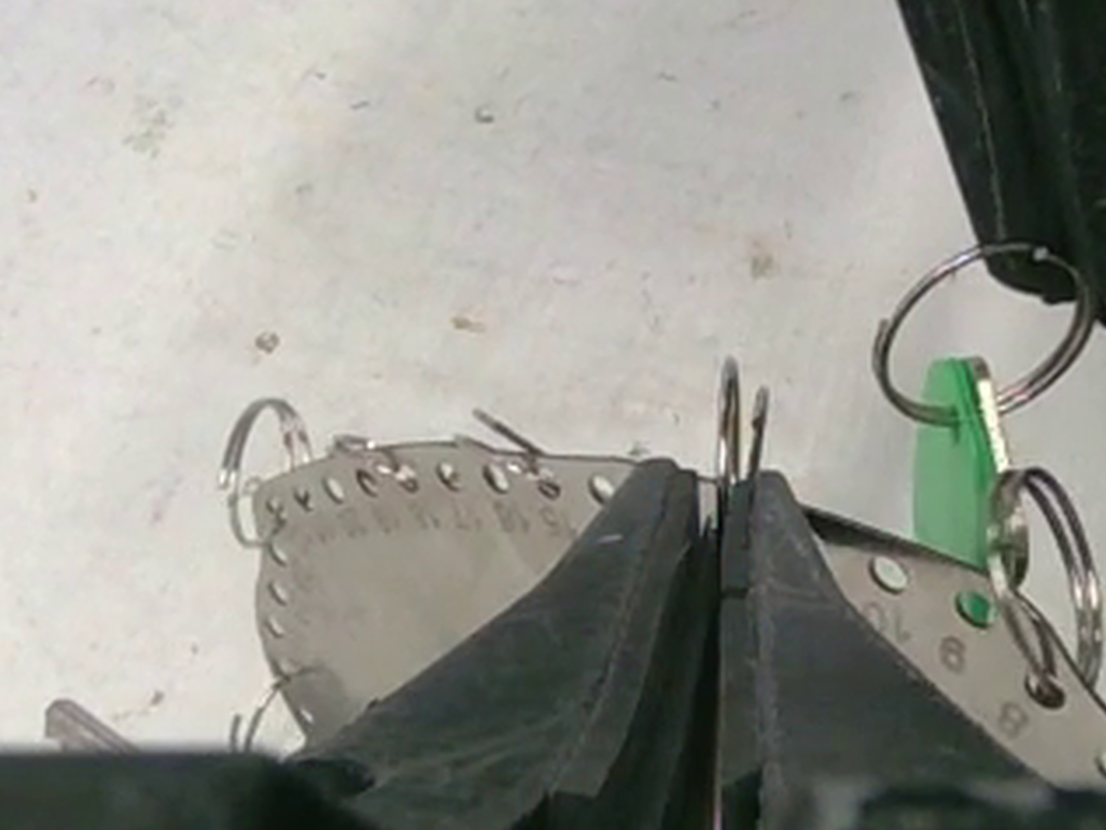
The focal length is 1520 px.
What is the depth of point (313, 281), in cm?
33.7
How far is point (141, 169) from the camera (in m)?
0.359
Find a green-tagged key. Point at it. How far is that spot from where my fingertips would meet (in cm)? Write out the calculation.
Where the fingertips would meet: at (716, 496), depth ≈ 14.9 cm
Green-tagged key: at (957, 460), depth ≈ 16.1 cm
Ahead = object depth - fingertip depth = 16.1 - 14.9 = 1.2 cm
Right of the fingertips ≈ 2.5 cm
Down from the fingertips ≈ -0.2 cm
Straight-line distance = √(ahead² + right² + down²) = √(1.2² + 2.5² + (-0.2)²) = 2.8 cm
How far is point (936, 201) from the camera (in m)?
0.348
